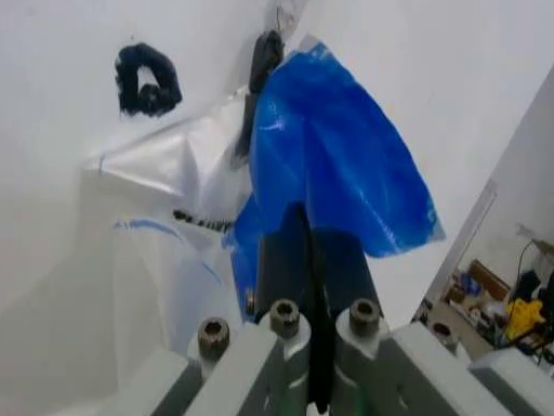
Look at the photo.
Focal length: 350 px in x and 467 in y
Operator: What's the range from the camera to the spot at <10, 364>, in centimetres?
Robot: 35.1 centimetres
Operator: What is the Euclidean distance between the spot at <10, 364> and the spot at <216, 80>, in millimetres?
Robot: 307 millimetres
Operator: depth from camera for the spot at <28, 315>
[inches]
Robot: 13.6 inches
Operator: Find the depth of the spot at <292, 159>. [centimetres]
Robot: 12.8 centimetres
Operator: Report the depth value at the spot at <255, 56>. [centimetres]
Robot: 35.5 centimetres
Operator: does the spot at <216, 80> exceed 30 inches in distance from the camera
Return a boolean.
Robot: false
